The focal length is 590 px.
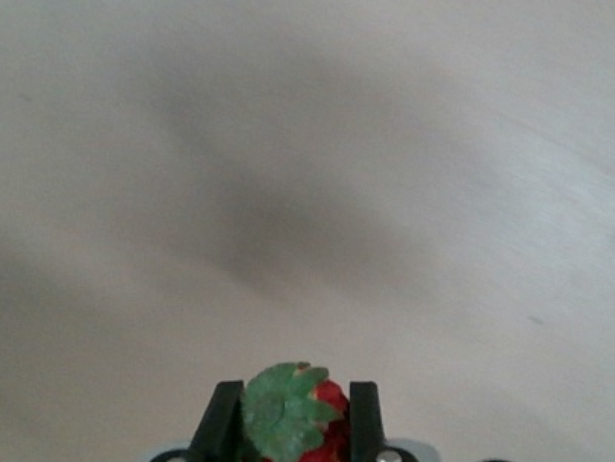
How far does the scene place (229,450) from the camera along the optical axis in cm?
13.9

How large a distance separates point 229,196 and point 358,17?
0.307 feet

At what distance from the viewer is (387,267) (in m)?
0.253

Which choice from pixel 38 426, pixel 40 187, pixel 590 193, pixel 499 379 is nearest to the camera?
pixel 590 193

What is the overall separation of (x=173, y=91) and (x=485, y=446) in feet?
0.680

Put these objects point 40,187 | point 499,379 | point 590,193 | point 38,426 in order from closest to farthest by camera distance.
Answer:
point 590,193 < point 499,379 < point 40,187 < point 38,426

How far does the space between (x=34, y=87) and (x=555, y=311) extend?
0.249m

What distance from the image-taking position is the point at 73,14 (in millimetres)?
256

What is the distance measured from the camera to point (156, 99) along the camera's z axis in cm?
25.7

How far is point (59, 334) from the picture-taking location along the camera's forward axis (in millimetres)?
285

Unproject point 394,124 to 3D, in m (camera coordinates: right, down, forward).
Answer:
(0.036, -0.044, 0.241)

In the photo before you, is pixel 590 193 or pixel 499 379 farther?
pixel 499 379

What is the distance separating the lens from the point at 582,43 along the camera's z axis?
0.223 meters

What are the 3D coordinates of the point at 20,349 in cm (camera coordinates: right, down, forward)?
(-13.7, 5.6, 29.0)

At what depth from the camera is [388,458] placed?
0.119m

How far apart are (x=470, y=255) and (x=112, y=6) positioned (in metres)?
0.187

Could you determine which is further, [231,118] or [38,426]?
[38,426]

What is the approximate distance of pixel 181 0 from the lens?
24.7 centimetres

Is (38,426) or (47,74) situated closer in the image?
(47,74)

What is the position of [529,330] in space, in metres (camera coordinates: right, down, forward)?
(0.095, 0.042, 0.247)

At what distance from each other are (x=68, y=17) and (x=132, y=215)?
0.300 ft

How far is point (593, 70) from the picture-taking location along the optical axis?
0.736ft

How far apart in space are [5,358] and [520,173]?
0.254 meters
